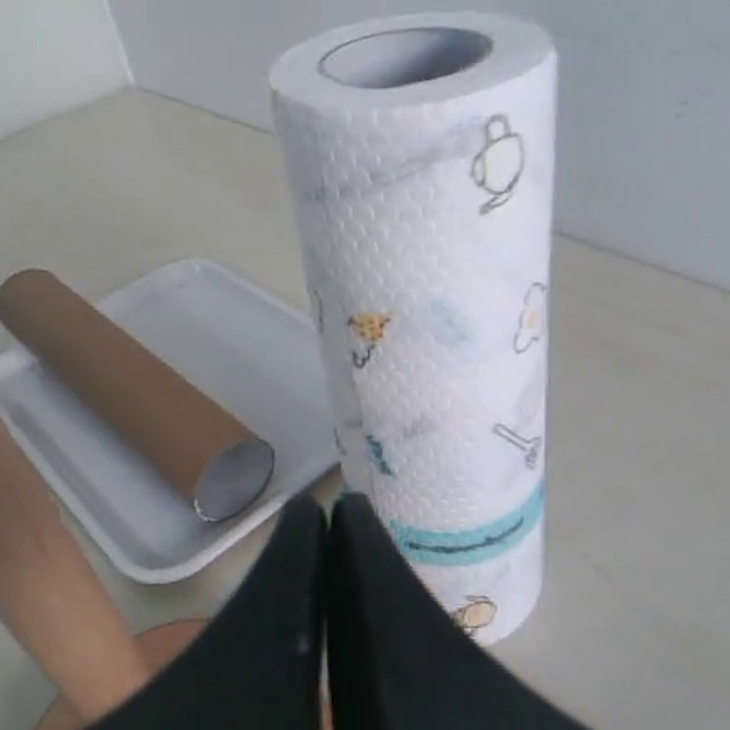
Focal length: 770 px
(1) Would turning the camera to the left make the cardboard tube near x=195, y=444 drift toward the edge of the frame?
A) no
B) yes
Solution: A
(2) Which has fewer pixel columns between it and the image's right edge: the cardboard tube or the white paper towel roll?
A) the white paper towel roll
B) the cardboard tube
Solution: A
(3) Counting pixel rows from the top of the image, which of the white paper towel roll or the cardboard tube has the higher row index?
A) the cardboard tube
B) the white paper towel roll
Solution: A
(4) Comparing closeness to the camera, which of these claims is a mistake: the cardboard tube is nearer or the white paper towel roll is nearer?
A) the white paper towel roll is nearer
B) the cardboard tube is nearer
Solution: B
(5) To push the white tray near x=239, y=345 off the farther of the photo's left and right edges, which side of it do I poke, right or left?
A) right
B) left
Solution: B
